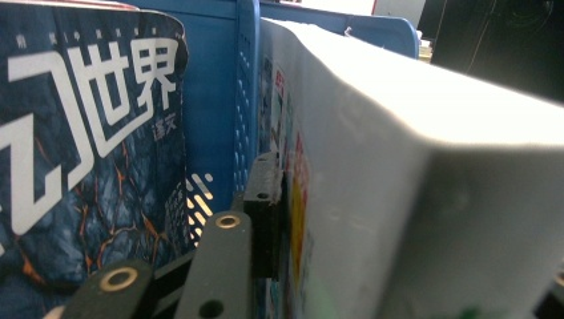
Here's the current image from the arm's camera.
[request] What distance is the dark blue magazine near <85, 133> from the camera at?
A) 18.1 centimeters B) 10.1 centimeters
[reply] B
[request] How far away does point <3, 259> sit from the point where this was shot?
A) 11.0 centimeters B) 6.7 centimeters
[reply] B
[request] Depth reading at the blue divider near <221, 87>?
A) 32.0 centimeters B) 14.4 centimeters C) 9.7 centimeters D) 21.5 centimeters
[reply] D
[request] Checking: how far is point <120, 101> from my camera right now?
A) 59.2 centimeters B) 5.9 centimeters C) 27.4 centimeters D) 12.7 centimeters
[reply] D
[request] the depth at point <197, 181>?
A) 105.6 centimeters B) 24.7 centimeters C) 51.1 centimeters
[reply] B
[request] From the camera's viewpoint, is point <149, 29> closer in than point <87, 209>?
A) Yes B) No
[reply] B
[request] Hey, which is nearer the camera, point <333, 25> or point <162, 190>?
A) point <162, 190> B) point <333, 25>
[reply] A
